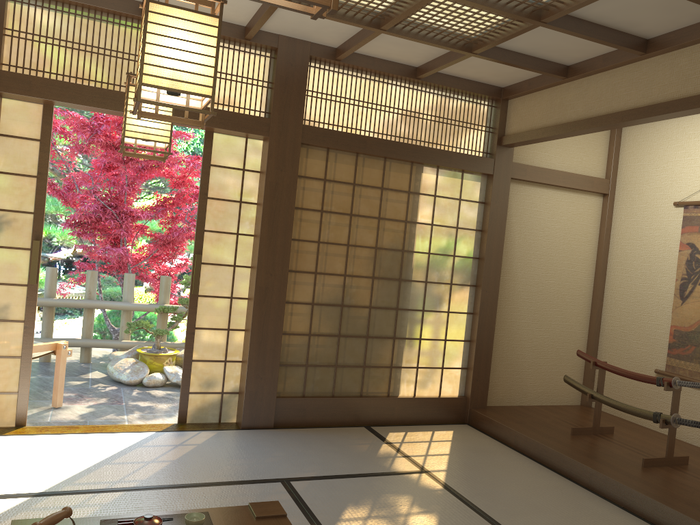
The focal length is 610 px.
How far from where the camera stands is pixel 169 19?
5.83 ft

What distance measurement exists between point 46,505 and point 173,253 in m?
5.07

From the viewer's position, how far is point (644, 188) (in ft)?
18.4

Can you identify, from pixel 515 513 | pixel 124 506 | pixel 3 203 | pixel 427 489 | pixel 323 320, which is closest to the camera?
pixel 124 506

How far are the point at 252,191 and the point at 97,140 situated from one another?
2.67m

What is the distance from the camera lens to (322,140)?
4.73 m

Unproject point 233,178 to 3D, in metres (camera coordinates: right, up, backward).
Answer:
(-0.90, 0.65, -4.68)

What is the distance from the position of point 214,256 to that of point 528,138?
8.92 feet

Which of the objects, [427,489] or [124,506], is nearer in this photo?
[124,506]

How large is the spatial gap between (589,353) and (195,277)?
386 centimetres

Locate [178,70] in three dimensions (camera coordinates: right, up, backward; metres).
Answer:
(-0.51, 0.57, -1.79)

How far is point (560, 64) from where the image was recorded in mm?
4572

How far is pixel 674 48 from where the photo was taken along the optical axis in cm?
379

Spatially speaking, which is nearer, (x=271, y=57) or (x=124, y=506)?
(x=124, y=506)

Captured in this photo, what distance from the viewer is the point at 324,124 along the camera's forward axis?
482cm

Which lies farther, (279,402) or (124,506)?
(279,402)

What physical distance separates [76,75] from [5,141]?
2.12ft

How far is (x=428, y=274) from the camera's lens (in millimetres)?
5267

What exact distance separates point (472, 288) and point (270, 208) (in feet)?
6.60

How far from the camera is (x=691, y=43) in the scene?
12.1ft

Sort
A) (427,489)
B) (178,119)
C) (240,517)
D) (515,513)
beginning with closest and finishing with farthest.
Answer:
(178,119)
(240,517)
(515,513)
(427,489)

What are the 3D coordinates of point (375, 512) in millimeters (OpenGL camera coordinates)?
(143, -1390, -3372)

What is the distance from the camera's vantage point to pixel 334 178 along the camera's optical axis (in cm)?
488
